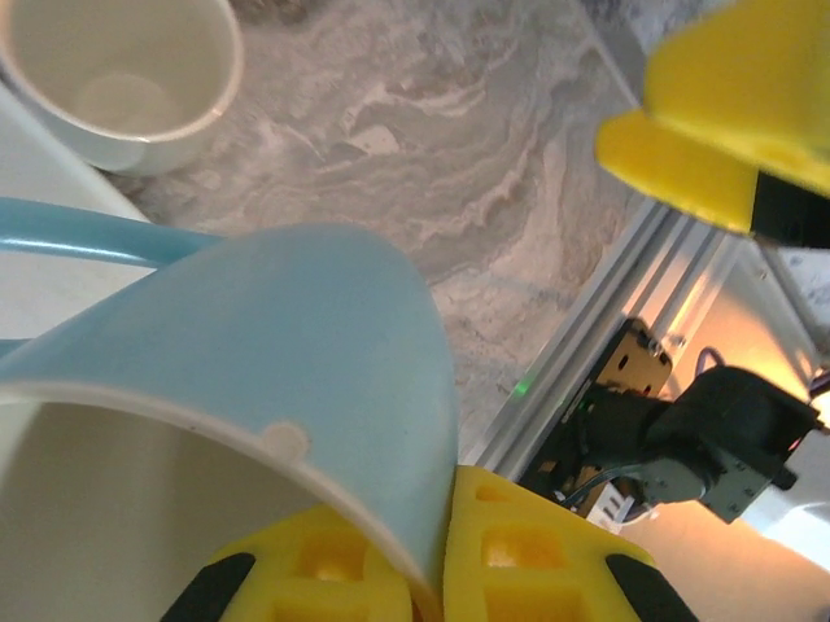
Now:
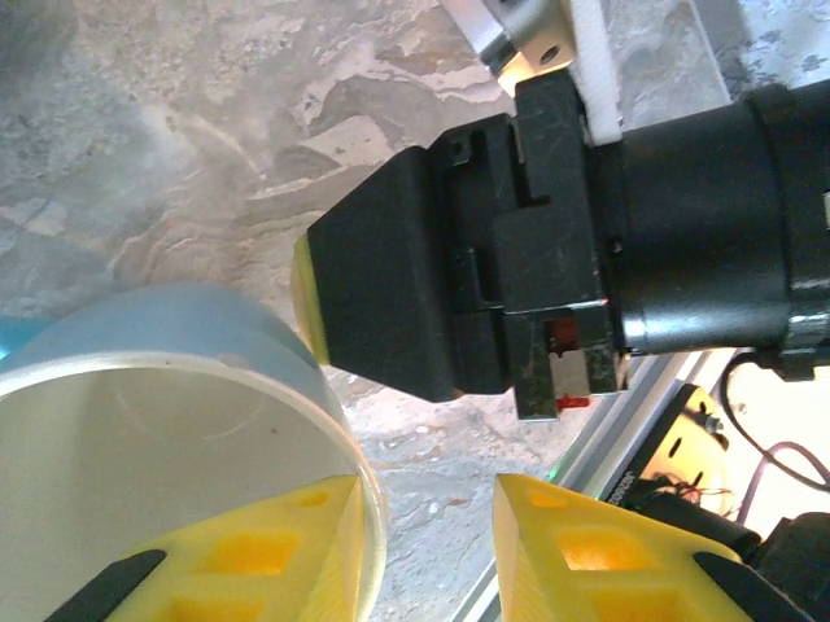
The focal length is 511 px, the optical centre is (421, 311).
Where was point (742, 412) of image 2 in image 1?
[681, 343]
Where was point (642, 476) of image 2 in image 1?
[597, 381]
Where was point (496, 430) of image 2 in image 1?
[480, 334]
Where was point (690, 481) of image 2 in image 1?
[639, 389]
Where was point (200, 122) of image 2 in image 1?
[288, 129]
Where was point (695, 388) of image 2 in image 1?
[636, 319]
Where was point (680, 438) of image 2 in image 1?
[626, 355]
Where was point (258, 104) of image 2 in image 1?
[320, 119]
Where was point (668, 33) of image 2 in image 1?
[583, 68]
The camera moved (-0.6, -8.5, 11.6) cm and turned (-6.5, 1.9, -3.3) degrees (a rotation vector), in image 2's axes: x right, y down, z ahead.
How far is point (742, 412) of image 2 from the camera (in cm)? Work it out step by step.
Match in image 1: (681, 343)
Lens distortion: small
With the camera's turn undone = (681, 343) rotated by (6.5, -1.9, 3.3) degrees = (659, 299)
Parallax in y = 299 − 412 = -113 px
Pixels from centre = 299 − 311 = -12 px
Depth = (focal length × move down − pixels from centre × move ahead) / parallax = (511 × (-8.5) − (-12) × 11.6) / (-113) = (-4343.5 − (-139.2)) / (-113) = -4204.3 / (-113) = 37.2 cm
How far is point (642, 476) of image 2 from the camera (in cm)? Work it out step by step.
Match in image 1: (597, 381)
Lens distortion: small
With the camera's turn undone = (597, 381) rotated by (6.5, -1.9, 3.3) degrees = (574, 331)
Parallax in y = 331 − 476 = -145 px
Pixels from centre = 331 − 311 = 20 px
Depth = (focal length × move down − pixels from centre × move ahead) / parallax = (511 × (-8.5) − 20 × 11.6) / (-145) = (-4343.5 − 232) / (-145) = -4575.5 / (-145) = 31.6 cm
